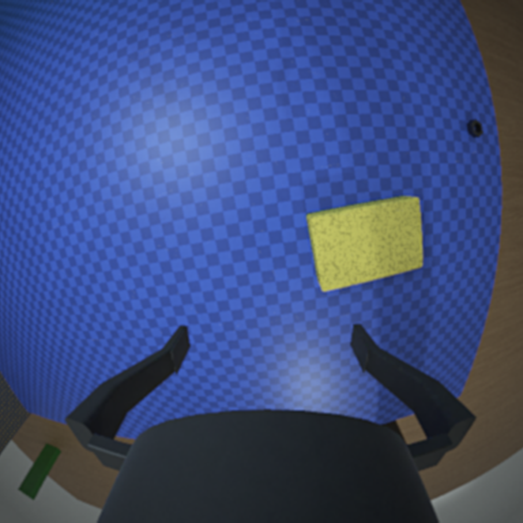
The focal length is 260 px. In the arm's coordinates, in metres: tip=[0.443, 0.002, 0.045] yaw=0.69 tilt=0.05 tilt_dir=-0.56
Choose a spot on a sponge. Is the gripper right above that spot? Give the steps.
Sponge: at (365, 241)
Going straight down, the gripper lands at: (268, 267)
Gap right in the picture ≈ 0.088 m
Gap up in the picture ≈ 0.031 m
Picture right, in the arm's axes = (cos(yaw), sin(yaw)) = (cos(0.69), sin(0.69)) = (0.771, 0.637)
Picture up, in the arm's axes = (-sin(yaw), cos(yaw)) = (-0.637, 0.771)
Move = gap right × picture right + gap up × picture up = 0.088 × (0.771, 0.637) + 0.031 × (-0.637, 0.771) = (0.048, 0.080) m
New position = tip + move = (0.443, 0.002) + (0.048, 0.080) = (0.491, 0.082) m
Distance to move = √(0.048² + 0.080²) = 0.093 m
Lined up (within 0.02 m)? 0.093 ≥ 0.02, so no
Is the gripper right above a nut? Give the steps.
Nut: at (477, 128)
Going straight down, the gripper lands at: (268, 267)
Gap right in the picture ≈ 0.247 m
Gap up in the picture ≈ 0.163 m
Picture right, in the arm's axes = (cos(yaw), sin(yaw)) = (cos(0.69), sin(0.69)) = (0.771, 0.637)
Picture up, in the arm's axes = (-sin(yaw), cos(yaw)) = (-0.637, 0.771)
Move = gap right × picture right + gap up × picture up = 0.247 × (0.771, 0.637) + 0.163 × (-0.637, 0.771) = (0.087, 0.283) m
New position = tip + move = (0.443, 0.002) + (0.087, 0.283) = (0.530, 0.285) m
Distance to move = √(0.087² + 0.283²) = 0.296 m
Lined up (within 0.02 m)? 0.296 ≥ 0.02, so no
